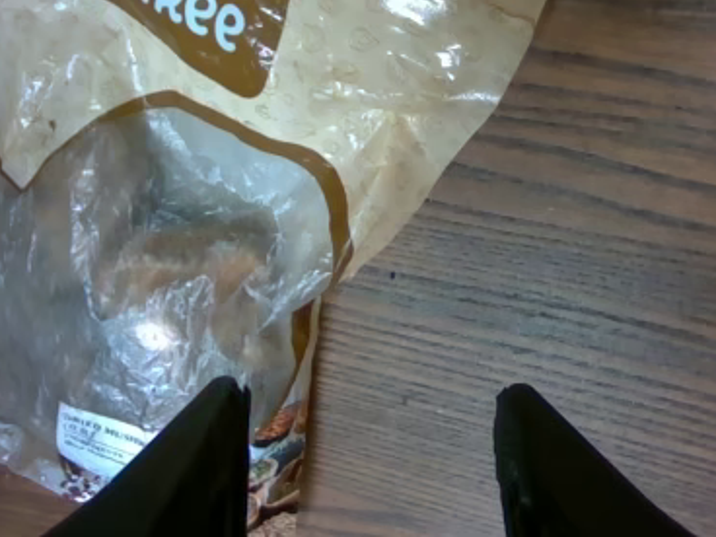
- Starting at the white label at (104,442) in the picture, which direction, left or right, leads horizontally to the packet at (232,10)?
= right
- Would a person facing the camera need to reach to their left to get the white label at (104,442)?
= no
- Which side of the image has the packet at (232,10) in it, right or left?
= left
